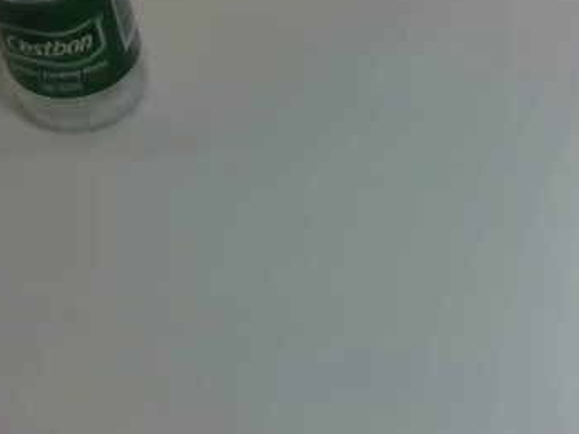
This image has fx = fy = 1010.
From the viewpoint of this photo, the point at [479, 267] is 412 mm away.
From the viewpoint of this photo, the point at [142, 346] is 384 mm away.
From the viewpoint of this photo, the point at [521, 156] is 451 mm away.
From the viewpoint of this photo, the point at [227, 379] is 376 mm away.
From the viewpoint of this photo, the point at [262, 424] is 365 mm away.
